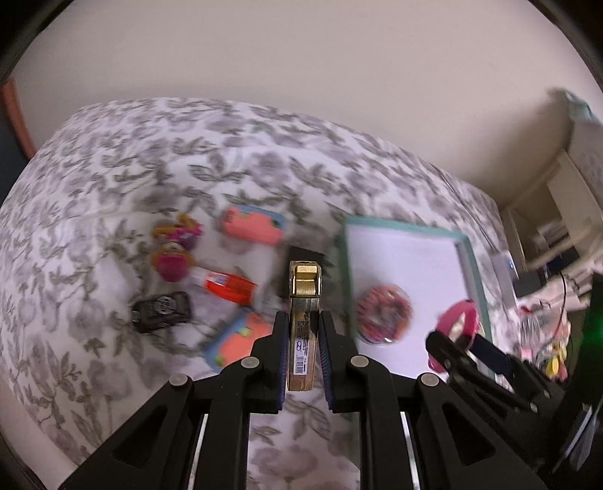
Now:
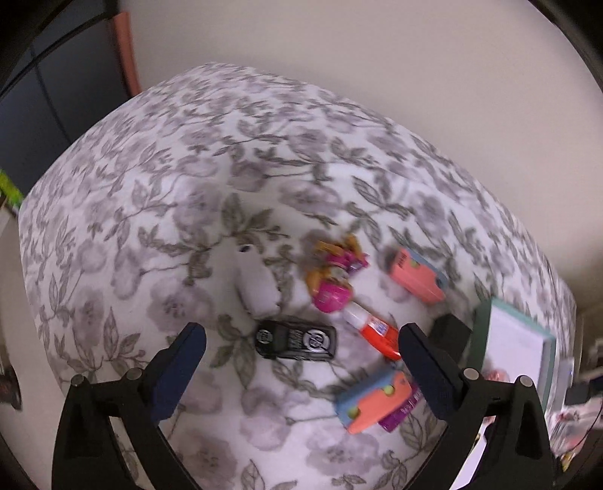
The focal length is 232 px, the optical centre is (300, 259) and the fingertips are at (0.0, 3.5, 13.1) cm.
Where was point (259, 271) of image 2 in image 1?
[126, 269]
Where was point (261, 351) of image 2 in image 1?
[137, 329]
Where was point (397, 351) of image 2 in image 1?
[243, 295]
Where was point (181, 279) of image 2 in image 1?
[81, 297]
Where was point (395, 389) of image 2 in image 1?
[251, 330]
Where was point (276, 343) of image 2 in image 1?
[142, 317]
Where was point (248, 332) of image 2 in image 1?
[128, 319]
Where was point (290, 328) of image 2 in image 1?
[146, 302]
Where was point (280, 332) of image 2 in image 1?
[142, 308]
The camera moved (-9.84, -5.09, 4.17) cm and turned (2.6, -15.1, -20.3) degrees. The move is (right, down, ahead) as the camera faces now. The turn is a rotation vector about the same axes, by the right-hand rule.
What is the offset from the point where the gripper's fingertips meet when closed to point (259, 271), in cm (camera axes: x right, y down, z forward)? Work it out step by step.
Match in image 1: (126, 269)
Lens distortion: too large to triangulate
Depth by eye ≈ 18.3 cm
Right of the camera = (x - centre x) × depth / focal length = (259 - 300) × 18.3 / 232 = -3.2 cm
Down from the camera = (y - centre y) × depth / focal length = (271 - 259) × 18.3 / 232 = 0.9 cm
From the fingertips = (right, down, depth) - fingertips = (-3.2, 0.9, 18.3) - (0.0, 3.5, 13.1) = (-3.2, -2.6, 5.2) cm
Between the fingers? no
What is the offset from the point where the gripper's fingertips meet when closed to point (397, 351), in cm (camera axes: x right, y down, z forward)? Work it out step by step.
Match in image 1: (243, 295)
Lens distortion: too large to triangulate
Depth by eye ≈ 18.8 cm
Right of the camera ≈ 8.8 cm
Down from the camera ≈ 8.4 cm
From the fingertips = (right, down, depth) - fingertips = (8.8, 8.4, 18.8) - (0.0, 3.5, 13.1) = (8.8, 4.9, 5.7) cm
Between the fingers? no
